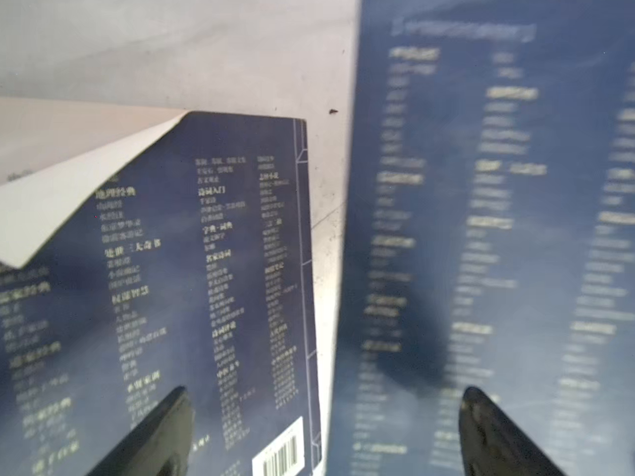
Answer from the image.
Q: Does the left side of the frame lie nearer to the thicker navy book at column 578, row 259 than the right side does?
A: no
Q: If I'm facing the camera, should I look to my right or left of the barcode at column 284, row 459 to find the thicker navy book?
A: left
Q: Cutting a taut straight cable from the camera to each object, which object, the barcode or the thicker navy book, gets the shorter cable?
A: the thicker navy book
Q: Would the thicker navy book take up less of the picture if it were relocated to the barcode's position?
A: yes
